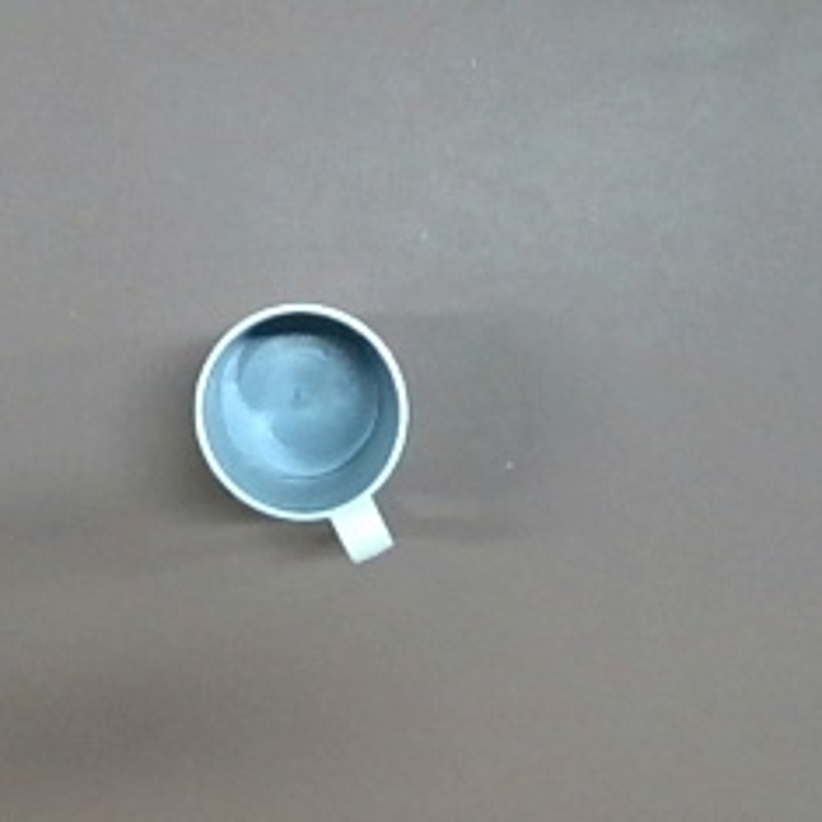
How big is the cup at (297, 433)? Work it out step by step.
Physical size ~ 9.3 cm
Opposite edges: (286, 519), (316, 305)
Size in the image = sqrt((316 - 286)**2 + (519 - 305)**2) = 216 px
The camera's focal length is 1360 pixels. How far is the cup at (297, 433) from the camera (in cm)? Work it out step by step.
Depth = focal length * physical size / size in the image = 1360 * 9.3 / 216 = 58.6 cm
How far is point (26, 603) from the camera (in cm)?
63.0
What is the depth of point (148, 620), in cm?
63.1
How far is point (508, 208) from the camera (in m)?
0.603
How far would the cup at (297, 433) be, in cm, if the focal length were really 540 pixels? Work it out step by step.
Depth = focal length * physical size / size in the image = 540 * 9.3 / 216 = 23.2 cm
